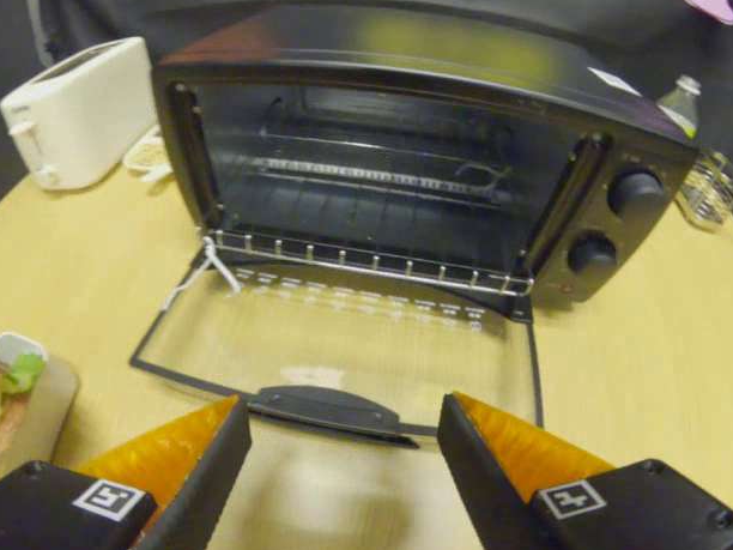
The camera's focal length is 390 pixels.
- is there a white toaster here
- yes
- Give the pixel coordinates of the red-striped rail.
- I can't see the red-striped rail here.
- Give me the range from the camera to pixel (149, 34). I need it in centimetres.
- Approximately 46.8 cm.
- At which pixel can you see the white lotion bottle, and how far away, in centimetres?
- I don't see a white lotion bottle.
